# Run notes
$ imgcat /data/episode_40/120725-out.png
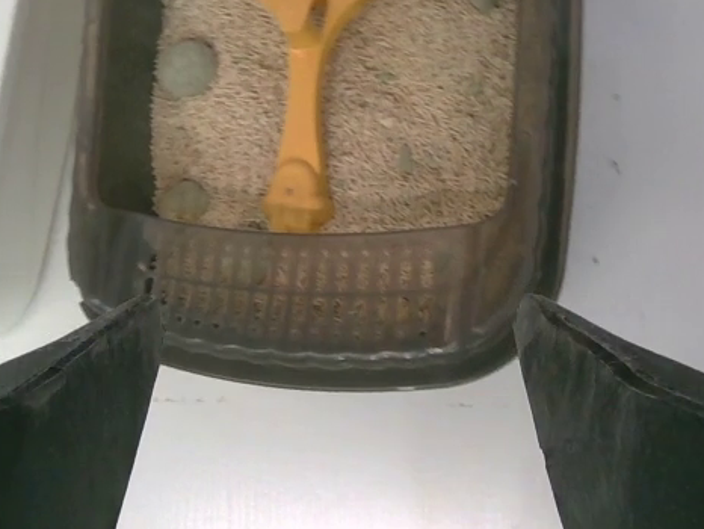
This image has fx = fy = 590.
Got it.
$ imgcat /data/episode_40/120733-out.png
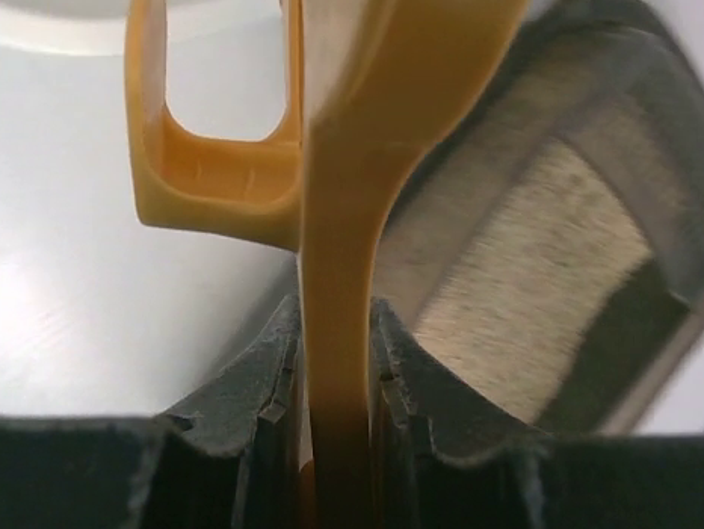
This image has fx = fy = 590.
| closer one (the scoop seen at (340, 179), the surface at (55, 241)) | The scoop seen at (340, 179) |
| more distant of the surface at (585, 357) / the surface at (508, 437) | The surface at (585, 357) |
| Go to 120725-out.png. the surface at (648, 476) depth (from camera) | 0.088 m |
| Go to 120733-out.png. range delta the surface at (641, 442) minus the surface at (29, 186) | -0.203 m |
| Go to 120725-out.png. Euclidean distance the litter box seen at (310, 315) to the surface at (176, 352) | 0.073 m |
